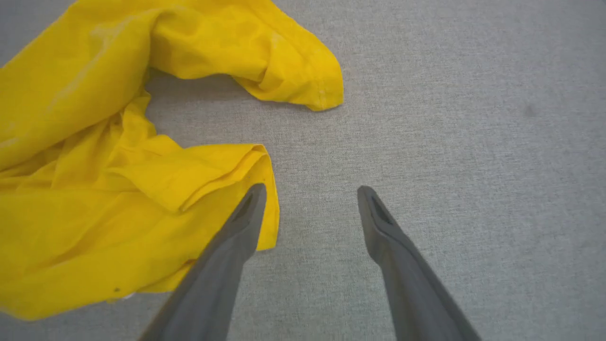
estimated depth of point x=268, y=268 (cm): 14
point x=507, y=226 camera depth (cm): 15
farther from viewpoint point x=245, y=246 vs point x=240, y=114: point x=240, y=114
point x=325, y=133 observed depth (cm): 16
point x=163, y=60 camera range (cm): 16
point x=182, y=27 depth value (cm): 14
measured distance point x=182, y=27 to point x=245, y=246 (cm): 15
